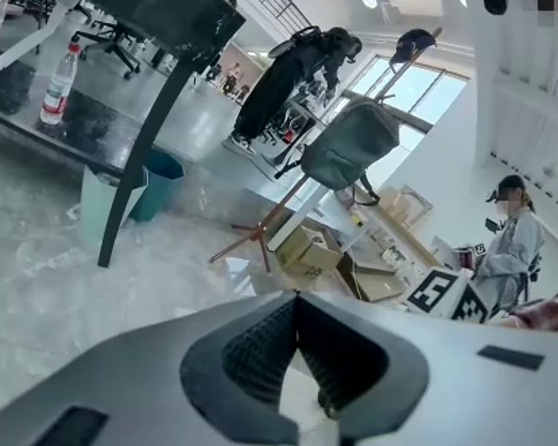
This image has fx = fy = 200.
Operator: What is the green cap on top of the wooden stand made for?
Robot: The cap is dark, not green; it's for wearing.
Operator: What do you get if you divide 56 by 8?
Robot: Dividing 56 by 8 gives 7.
Operator: Which would the camera see as farther away: the point at <460, 220> or the pale bin at <105, 209>?
Robot: The point at <460, 220>
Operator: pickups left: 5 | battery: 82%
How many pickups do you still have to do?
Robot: 5 pickups
Operator: How far does the teal bin at <157, 179> lie from the point of view of this shot, in m?
Robot: 0.74 m
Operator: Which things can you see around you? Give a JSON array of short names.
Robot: ["bottle", "bins", "backpack", "wooden stand", "cap", "cardboard boxes", "people", "window", "office chair"]
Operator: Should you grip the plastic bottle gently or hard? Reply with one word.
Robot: Gently
Operator: how far is the teal bin at <157, 179> from the pale bin at <105, 209> in real life
In m, please.
Robot: 0.23 m
